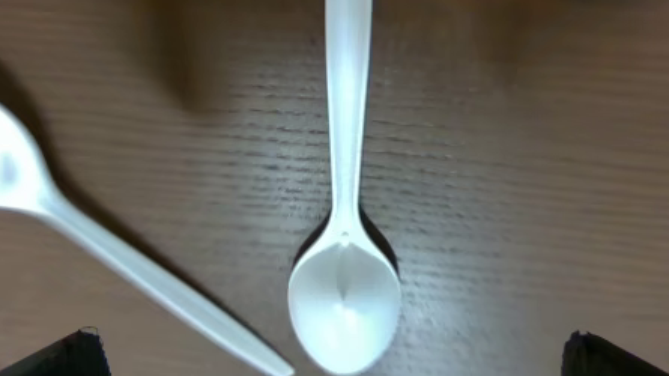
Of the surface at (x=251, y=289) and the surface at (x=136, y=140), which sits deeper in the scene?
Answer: the surface at (x=251, y=289)
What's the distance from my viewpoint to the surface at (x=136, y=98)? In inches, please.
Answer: 5.4 inches
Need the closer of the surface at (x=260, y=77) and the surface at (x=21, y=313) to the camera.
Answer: the surface at (x=260, y=77)
